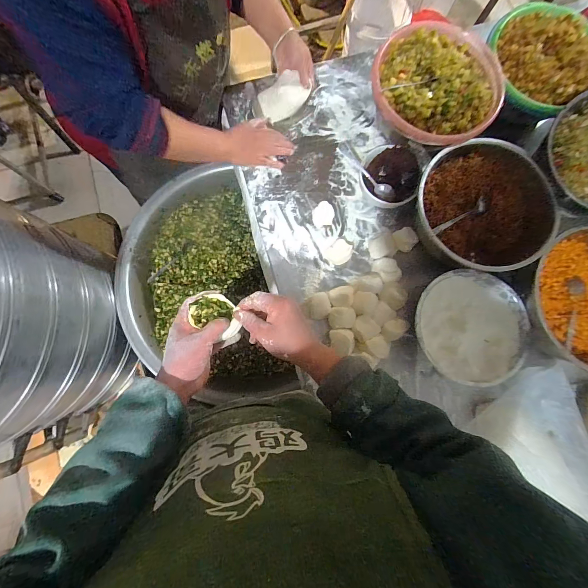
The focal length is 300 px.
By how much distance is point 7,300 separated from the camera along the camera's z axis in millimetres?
487

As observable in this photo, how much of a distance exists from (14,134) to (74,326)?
5.679 ft

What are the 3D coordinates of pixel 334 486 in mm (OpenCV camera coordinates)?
(35, 167, 259)

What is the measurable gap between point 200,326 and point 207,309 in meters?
0.028

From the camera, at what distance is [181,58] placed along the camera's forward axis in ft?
1.766

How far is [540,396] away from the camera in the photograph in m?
0.603

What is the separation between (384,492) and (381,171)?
56.8cm

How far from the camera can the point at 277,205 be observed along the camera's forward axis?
67.6cm

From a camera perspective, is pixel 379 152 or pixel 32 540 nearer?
pixel 32 540

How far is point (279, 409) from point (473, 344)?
421 mm

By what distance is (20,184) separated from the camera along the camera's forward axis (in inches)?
60.02

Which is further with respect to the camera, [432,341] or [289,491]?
[432,341]

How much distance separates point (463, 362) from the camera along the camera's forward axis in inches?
23.07

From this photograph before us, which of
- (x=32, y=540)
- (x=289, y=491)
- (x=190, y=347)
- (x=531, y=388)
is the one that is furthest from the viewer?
(x=531, y=388)

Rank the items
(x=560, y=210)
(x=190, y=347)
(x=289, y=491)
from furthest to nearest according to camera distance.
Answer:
(x=560, y=210) → (x=190, y=347) → (x=289, y=491)

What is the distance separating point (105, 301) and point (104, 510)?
58.5cm

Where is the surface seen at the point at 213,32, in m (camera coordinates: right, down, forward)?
(-0.148, -0.481, 0.550)

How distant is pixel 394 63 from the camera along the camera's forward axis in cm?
58.6

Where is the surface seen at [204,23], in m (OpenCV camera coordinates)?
(-0.159, -0.480, 0.529)

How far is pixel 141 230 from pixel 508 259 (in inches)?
35.71

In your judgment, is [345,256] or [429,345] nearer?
[429,345]

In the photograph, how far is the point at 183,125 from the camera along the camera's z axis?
0.546 meters

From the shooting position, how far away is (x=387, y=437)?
37.2cm
